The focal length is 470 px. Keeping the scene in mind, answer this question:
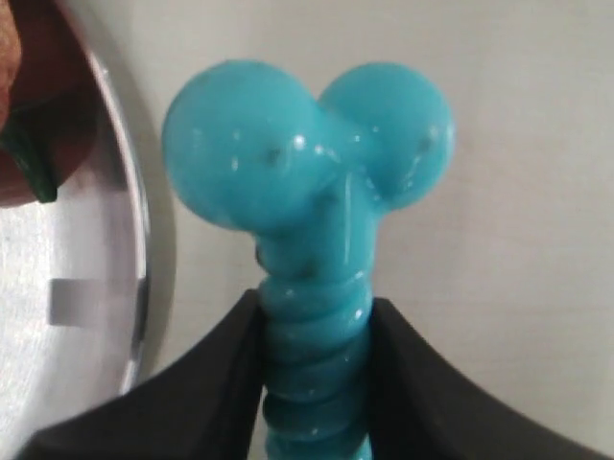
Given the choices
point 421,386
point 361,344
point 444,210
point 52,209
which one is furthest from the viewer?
point 444,210

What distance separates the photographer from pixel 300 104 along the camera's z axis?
82mm

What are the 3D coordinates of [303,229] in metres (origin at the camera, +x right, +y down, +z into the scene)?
(0.000, 0.003, 0.089)

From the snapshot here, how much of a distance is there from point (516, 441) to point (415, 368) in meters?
0.024

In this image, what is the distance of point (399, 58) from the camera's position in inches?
6.12

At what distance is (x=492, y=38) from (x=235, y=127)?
0.399ft

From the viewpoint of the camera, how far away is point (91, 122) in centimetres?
13.1

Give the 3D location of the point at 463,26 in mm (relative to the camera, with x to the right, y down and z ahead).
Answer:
(53, -62, 159)

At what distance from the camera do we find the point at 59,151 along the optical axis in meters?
0.129

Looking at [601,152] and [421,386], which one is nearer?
[421,386]

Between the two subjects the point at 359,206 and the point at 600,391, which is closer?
the point at 359,206

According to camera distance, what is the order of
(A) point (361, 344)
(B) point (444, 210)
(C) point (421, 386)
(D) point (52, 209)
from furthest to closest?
1. (B) point (444, 210)
2. (D) point (52, 209)
3. (A) point (361, 344)
4. (C) point (421, 386)

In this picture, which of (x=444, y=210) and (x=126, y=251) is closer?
(x=126, y=251)

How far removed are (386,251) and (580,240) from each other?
0.245ft

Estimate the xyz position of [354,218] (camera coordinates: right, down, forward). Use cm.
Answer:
(0.9, 0.1, 9.0)

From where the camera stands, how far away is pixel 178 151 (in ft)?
0.257

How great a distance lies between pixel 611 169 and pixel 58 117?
0.184 meters

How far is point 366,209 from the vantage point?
92 mm

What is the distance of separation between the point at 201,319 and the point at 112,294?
2.8cm

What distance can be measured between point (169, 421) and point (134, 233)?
8.5 cm

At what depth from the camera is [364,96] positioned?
9.0 centimetres

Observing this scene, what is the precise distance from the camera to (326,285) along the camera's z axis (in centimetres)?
9.4

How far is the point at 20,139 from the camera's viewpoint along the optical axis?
0.122m
